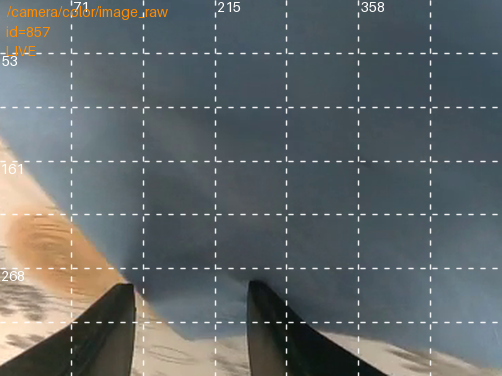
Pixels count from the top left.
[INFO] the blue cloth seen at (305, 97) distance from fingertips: 6.4 cm.
